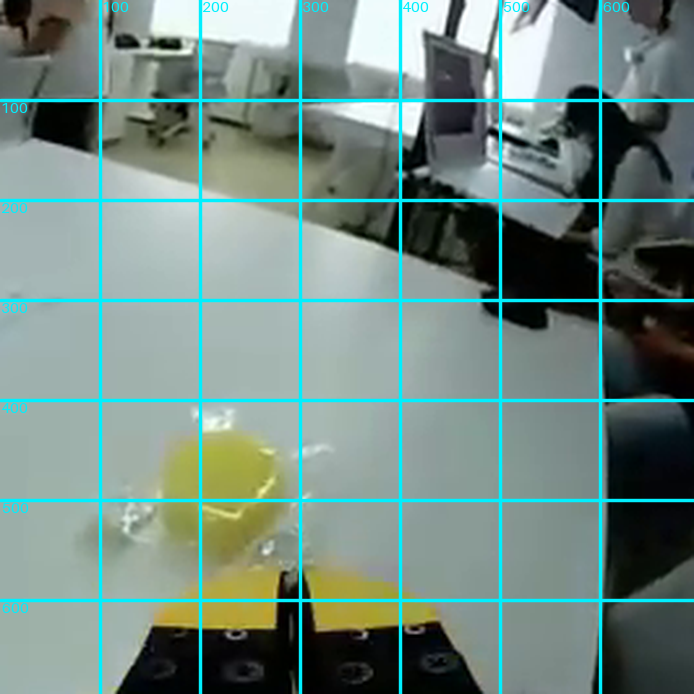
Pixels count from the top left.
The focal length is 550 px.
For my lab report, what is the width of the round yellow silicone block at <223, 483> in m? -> 0.08 meters
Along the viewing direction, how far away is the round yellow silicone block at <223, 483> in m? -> 0.33 meters
